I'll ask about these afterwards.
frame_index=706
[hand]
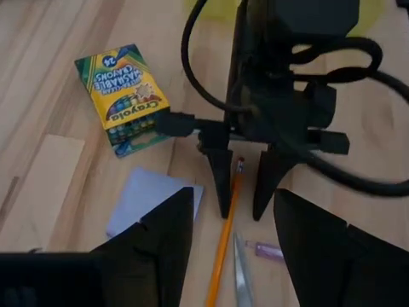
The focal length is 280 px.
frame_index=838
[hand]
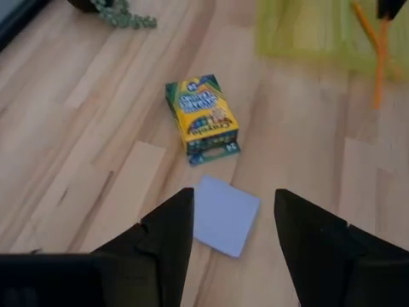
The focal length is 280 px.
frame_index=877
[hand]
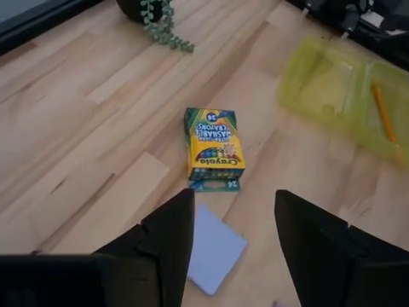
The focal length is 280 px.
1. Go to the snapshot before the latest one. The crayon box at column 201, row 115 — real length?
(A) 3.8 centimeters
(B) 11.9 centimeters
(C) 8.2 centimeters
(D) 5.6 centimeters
(B)
